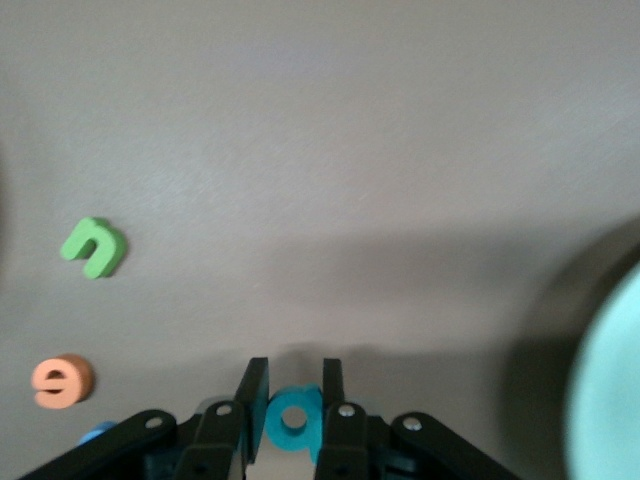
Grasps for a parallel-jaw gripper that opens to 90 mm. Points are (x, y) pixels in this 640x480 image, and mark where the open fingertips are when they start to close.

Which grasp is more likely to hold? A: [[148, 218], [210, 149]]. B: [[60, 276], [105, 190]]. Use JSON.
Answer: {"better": "B", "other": "misses"}

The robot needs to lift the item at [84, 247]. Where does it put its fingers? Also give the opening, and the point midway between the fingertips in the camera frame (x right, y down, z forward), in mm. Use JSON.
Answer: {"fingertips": [[63, 217], [136, 275]], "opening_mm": 47, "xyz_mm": [-110, 2, 189]}

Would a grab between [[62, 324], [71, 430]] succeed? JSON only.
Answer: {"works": true}

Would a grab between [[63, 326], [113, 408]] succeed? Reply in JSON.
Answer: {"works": false, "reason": "slips"}

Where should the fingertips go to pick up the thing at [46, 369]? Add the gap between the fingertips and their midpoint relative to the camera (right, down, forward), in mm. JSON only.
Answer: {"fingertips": [[44, 337], [90, 420]], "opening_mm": 49, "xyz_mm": [-130, 70, 195]}

